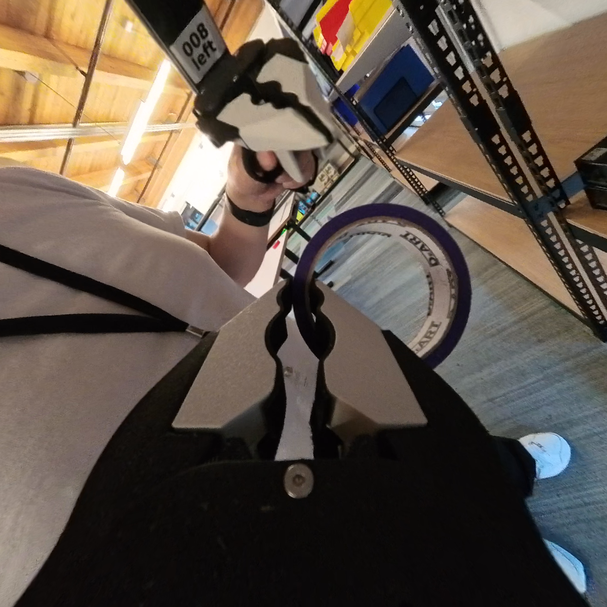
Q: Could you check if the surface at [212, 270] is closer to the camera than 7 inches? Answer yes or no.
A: No.
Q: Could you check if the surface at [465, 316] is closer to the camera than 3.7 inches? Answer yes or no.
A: No.
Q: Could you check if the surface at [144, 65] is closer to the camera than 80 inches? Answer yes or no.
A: No.
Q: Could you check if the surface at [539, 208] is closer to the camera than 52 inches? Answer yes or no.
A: Yes.
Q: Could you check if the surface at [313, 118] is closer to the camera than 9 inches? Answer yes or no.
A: Yes.
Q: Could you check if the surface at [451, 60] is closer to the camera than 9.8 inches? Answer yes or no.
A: No.
